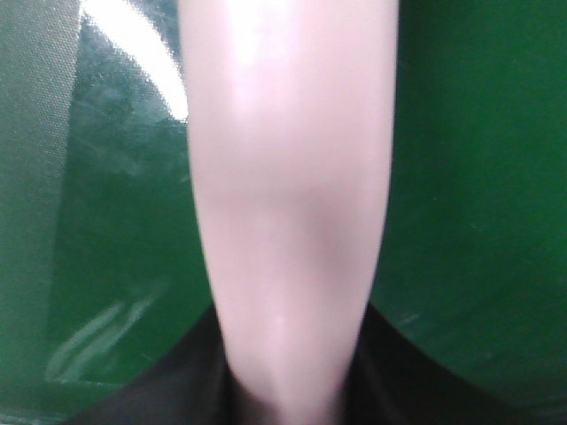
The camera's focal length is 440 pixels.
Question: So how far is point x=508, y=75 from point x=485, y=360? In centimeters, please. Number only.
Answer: 13.7

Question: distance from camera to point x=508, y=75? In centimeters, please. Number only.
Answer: 19.2

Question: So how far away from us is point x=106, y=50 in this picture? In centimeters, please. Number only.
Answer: 18.8

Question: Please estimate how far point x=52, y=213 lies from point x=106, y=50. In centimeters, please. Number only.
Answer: 7.8

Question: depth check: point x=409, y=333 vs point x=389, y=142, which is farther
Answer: point x=409, y=333

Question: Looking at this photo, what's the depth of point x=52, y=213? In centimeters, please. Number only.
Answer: 20.2

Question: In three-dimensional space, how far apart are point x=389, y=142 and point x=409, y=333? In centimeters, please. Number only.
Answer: 14.7

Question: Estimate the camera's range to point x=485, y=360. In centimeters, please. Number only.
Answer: 21.8

